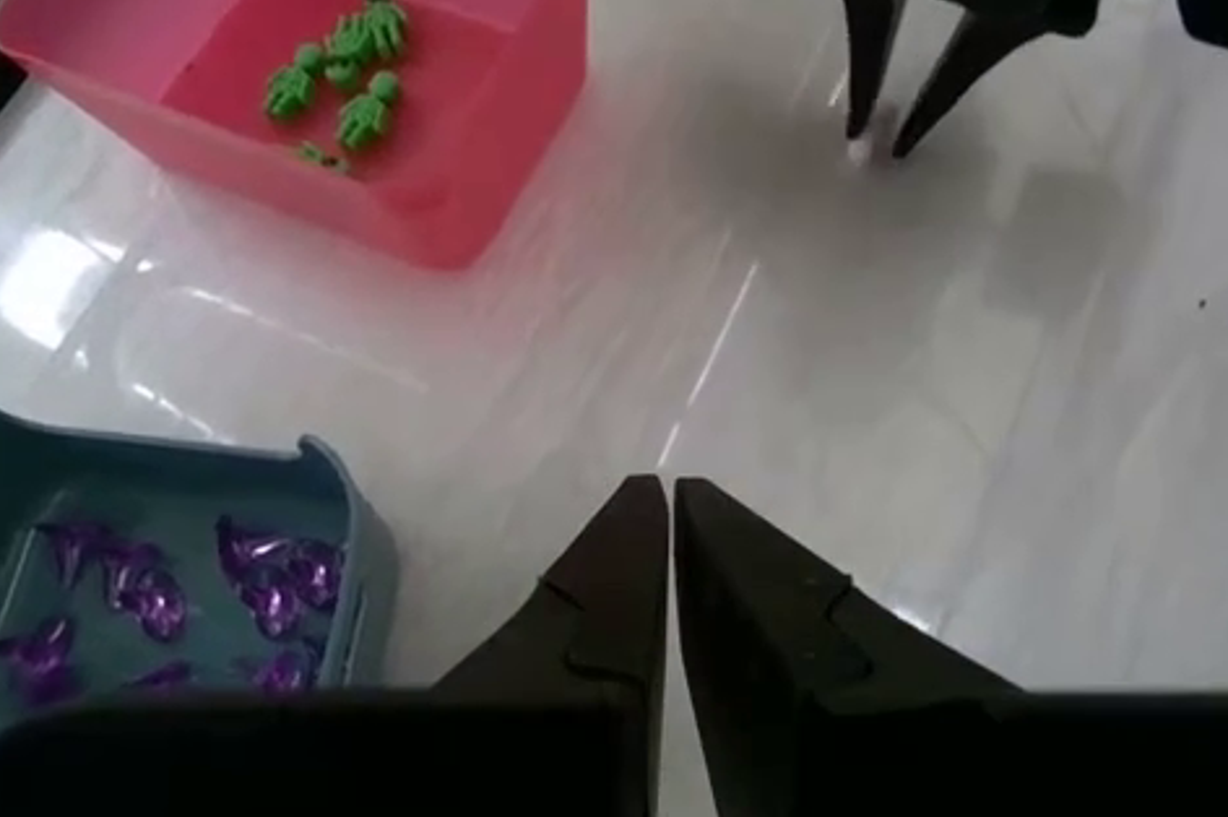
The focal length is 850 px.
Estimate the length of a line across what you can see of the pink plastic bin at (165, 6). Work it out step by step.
Real size ≈ 18.4 cm
Edges: (42, 79), (581, 79)
Size in pixels = 581 − 42 = 539 px
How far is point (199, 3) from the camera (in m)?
0.355
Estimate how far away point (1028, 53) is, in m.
0.308
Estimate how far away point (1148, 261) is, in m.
0.274
